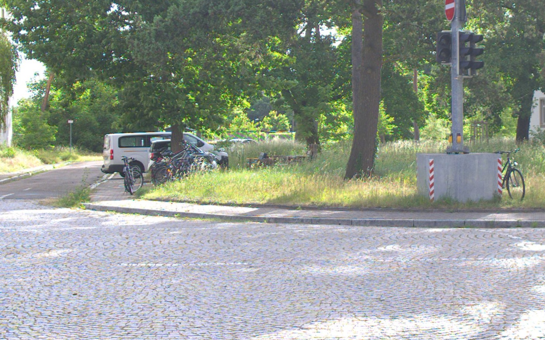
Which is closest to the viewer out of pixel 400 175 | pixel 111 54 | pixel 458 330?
pixel 458 330

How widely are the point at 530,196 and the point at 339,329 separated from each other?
17.4 metres

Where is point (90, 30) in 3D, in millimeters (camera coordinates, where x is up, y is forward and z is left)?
(4862, 46422, 6356)

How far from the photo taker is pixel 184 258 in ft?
54.8

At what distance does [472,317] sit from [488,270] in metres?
3.77

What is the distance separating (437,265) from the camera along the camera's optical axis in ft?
51.0

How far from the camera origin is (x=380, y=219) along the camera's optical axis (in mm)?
24426

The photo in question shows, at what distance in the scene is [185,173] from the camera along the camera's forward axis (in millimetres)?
38829

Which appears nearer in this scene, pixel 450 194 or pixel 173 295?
pixel 173 295

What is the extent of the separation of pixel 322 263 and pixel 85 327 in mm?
5731

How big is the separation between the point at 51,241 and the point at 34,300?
6.87 metres

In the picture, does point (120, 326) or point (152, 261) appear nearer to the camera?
point (120, 326)

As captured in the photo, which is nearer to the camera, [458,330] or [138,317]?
[458,330]

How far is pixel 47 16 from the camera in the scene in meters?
44.4

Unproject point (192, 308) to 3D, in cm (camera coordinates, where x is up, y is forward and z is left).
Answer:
(-122, 1187, 71)

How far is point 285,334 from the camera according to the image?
10261mm

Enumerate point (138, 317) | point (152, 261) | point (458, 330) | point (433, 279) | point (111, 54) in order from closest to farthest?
point (458, 330) → point (138, 317) → point (433, 279) → point (152, 261) → point (111, 54)

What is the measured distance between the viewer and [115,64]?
45177 mm

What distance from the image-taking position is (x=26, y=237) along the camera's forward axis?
2015 centimetres

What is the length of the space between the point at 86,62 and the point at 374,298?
1281 inches

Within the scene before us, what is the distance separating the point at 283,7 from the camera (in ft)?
97.3

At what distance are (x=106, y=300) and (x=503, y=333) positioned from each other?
3.94m

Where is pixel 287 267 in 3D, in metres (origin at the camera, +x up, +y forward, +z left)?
(-1.13, 15.54, -0.18)
